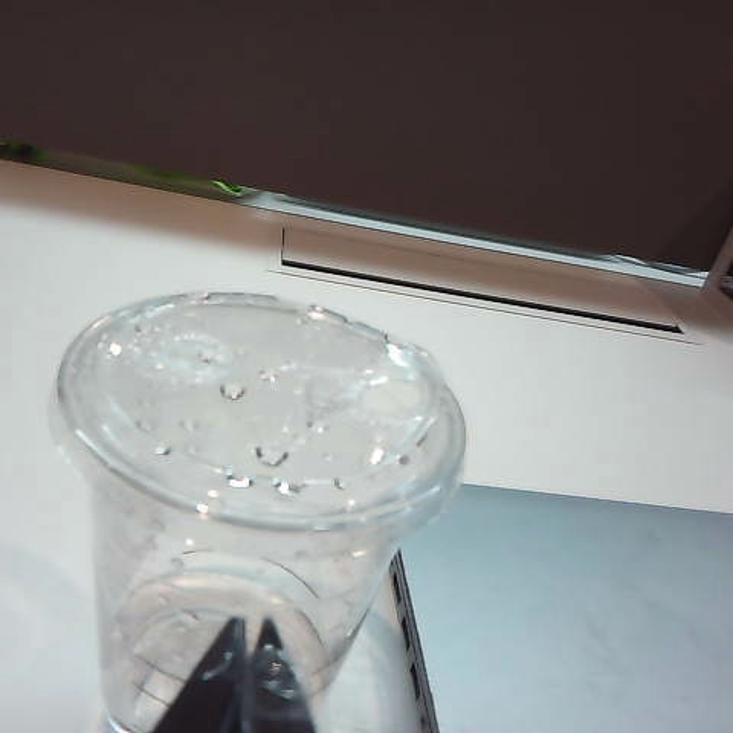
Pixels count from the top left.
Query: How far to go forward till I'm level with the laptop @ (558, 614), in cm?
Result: 13.7
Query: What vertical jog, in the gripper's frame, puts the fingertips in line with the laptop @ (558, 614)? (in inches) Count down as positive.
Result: +5.8
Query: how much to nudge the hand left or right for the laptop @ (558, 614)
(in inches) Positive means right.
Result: +4.2
